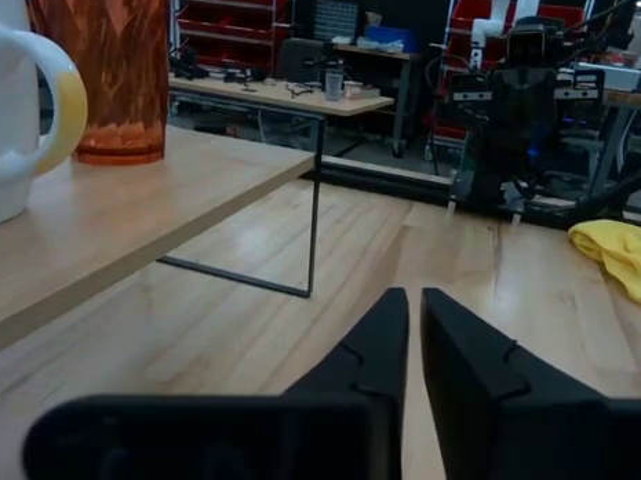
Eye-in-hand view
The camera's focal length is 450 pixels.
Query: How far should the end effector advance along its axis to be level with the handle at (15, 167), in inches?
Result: Around 3.7 inches.
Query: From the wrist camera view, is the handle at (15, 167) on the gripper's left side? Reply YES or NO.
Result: YES.
